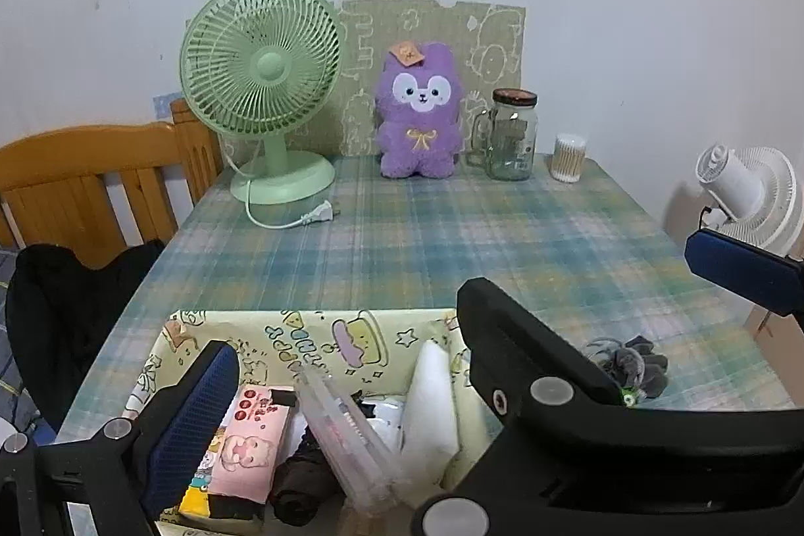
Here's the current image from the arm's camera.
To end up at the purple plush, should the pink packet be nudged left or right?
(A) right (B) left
A
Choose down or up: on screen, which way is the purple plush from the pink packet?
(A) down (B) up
B
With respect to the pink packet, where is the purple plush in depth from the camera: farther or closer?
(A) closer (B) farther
B
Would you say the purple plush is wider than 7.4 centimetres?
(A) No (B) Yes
B
